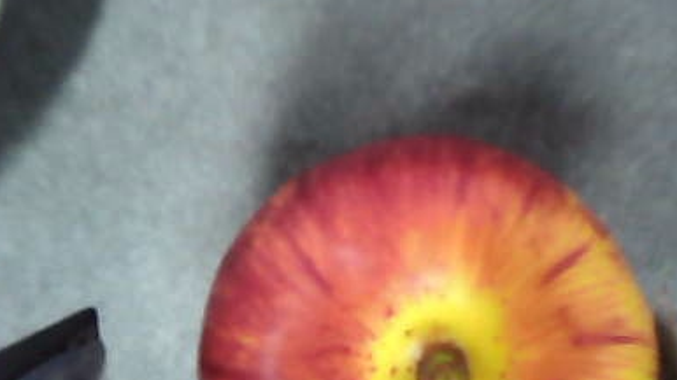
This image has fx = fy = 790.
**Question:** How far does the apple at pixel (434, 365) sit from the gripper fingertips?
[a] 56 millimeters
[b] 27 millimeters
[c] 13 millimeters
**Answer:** [b]

